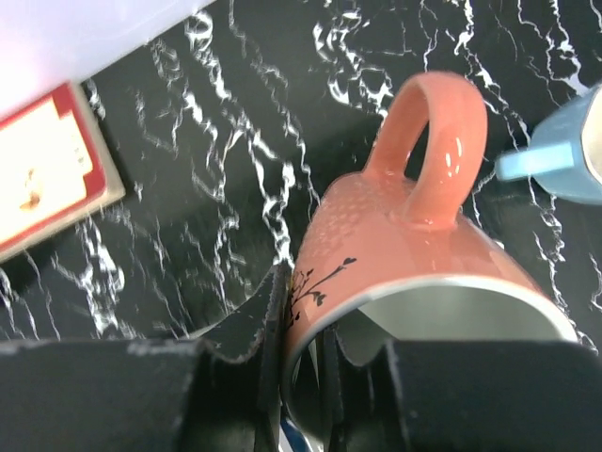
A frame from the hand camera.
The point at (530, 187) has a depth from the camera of 31.7 cm.
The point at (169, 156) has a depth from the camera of 37.3 cm.
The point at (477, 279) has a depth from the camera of 8.1 cm.
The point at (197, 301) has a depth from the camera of 37.9 cm.
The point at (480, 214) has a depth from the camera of 32.6 cm.
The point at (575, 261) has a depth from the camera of 31.5 cm.
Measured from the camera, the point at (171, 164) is 37.3 cm away.
